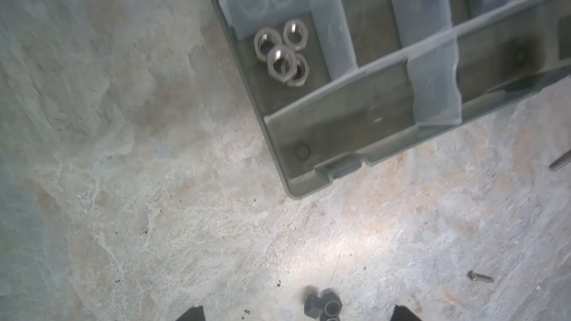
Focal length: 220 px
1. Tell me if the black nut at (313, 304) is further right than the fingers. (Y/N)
Y
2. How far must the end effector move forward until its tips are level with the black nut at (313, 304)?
9.7cm
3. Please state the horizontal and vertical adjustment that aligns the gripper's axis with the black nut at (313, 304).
right by 1.9cm, down by 11.7cm
